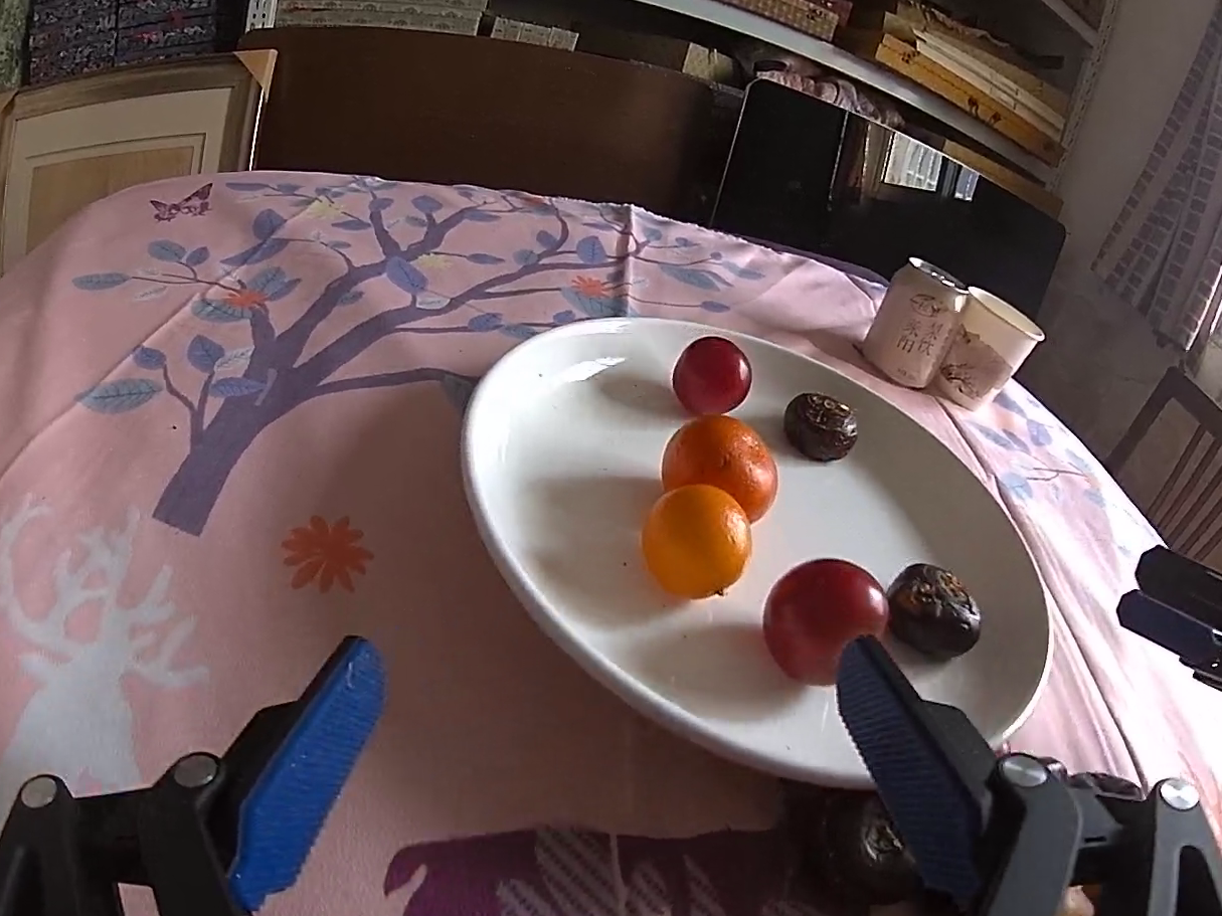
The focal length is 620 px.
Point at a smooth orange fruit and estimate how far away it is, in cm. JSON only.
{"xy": [714, 449], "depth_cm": 21.9}
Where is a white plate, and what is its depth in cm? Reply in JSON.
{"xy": [574, 418], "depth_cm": 26.9}
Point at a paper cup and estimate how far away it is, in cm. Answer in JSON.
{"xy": [994, 336], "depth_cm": 39.6}
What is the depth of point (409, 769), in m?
0.148
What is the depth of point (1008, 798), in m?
0.060
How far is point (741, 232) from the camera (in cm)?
110.1
